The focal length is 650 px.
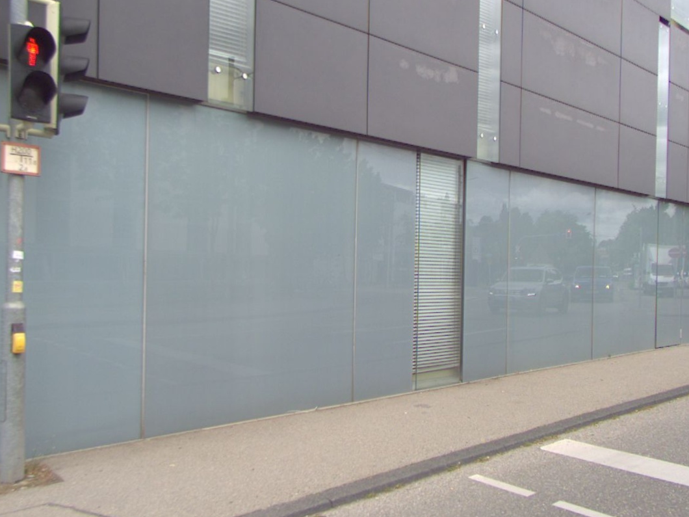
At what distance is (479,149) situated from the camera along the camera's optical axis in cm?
842

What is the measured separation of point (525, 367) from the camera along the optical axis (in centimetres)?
943

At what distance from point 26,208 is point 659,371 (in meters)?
8.38

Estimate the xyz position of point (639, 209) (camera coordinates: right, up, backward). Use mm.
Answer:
(5216, 837, -11823)

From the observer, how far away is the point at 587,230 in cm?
1070

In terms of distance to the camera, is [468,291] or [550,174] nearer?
[468,291]

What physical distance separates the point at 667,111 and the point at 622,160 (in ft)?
7.89

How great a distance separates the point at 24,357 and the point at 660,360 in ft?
30.6

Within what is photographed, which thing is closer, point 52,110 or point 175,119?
point 52,110

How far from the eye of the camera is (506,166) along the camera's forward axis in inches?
356

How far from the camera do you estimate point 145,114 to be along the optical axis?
5.43 meters

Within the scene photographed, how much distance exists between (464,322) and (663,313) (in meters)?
6.04

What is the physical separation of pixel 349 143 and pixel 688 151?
29.6 feet

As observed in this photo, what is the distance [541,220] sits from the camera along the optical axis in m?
9.72

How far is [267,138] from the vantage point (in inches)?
248

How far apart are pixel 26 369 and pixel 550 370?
23.0ft

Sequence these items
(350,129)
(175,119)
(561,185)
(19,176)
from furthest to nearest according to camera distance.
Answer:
(561,185), (350,129), (175,119), (19,176)

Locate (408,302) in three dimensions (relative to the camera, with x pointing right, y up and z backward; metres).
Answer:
(0.75, -0.51, -7.68)

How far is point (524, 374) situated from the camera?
8871mm

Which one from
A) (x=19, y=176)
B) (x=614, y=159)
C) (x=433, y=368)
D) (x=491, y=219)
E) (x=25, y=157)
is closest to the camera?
(x=25, y=157)

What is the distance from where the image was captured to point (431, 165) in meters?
8.12

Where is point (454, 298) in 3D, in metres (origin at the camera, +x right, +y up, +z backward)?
(1.42, -0.50, -8.47)

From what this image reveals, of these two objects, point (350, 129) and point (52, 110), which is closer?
point (52, 110)
